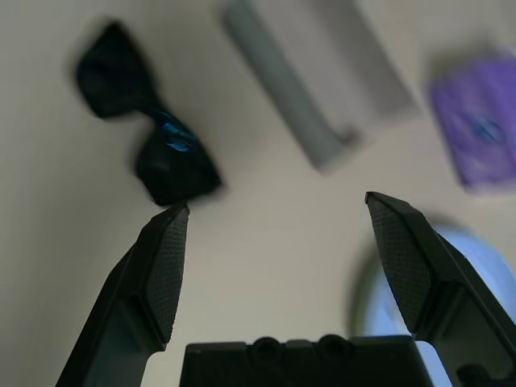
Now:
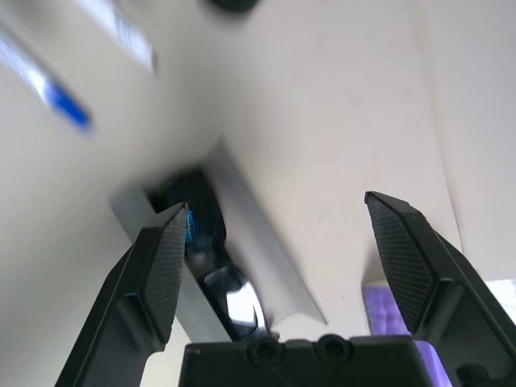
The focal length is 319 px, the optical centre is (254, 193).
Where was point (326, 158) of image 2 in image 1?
out of view
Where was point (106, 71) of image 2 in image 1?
out of view
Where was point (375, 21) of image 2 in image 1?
out of view
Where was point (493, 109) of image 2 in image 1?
out of view
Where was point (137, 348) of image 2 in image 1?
on the gripper
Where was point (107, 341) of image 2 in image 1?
on the gripper
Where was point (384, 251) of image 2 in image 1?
on the gripper
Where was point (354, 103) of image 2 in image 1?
out of view
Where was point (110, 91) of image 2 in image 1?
out of view
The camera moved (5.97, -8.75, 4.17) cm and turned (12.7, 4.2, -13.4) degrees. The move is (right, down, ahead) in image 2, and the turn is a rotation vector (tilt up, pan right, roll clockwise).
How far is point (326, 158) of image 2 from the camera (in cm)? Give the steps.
Match in image 1: out of view, so can't triangulate
Estimated depth ≈ 32.3 cm
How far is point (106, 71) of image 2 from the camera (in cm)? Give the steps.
Match in image 1: out of view, so can't triangulate
Estimated depth ≈ 24.9 cm
